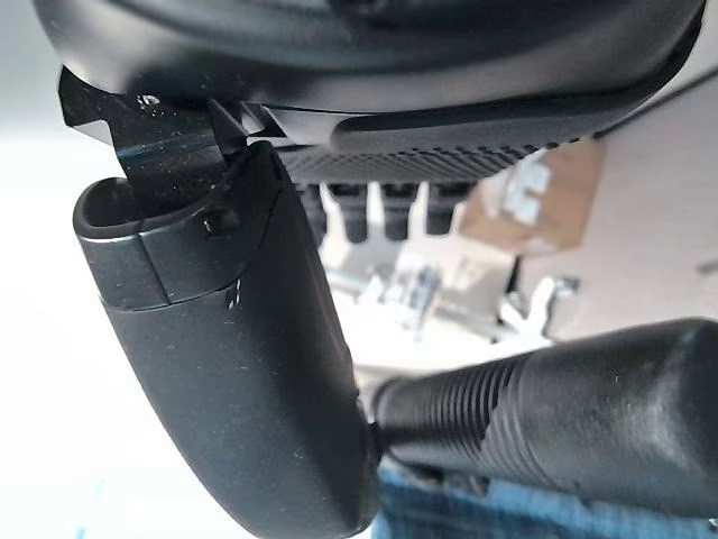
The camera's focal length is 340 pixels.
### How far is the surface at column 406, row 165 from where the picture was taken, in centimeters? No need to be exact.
8 cm

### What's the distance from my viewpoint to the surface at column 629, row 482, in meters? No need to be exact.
0.09 m

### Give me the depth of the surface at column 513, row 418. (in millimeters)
96 mm

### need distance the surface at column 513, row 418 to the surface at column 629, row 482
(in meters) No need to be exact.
0.03 m

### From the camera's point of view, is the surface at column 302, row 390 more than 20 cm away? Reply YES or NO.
NO

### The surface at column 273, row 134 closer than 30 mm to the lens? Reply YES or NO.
NO

